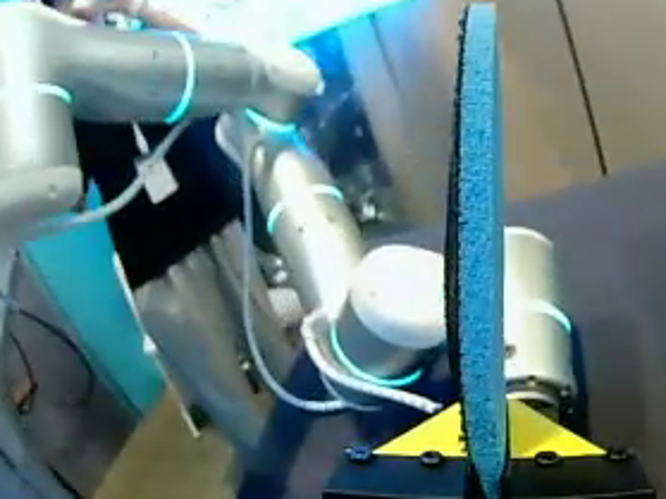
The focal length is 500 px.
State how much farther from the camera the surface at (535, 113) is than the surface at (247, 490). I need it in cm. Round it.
Around 119cm deeper.
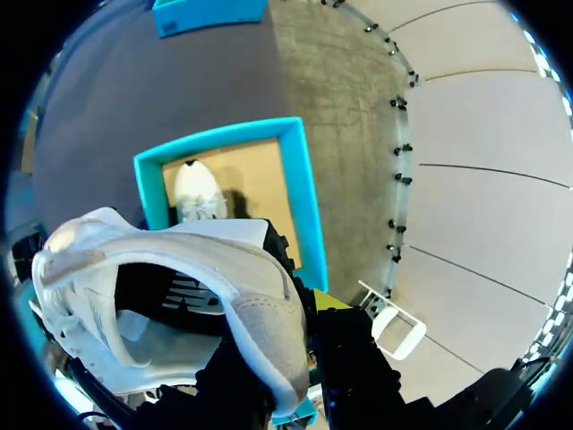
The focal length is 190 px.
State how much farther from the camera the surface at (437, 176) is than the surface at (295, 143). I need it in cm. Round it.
Around 99cm deeper.
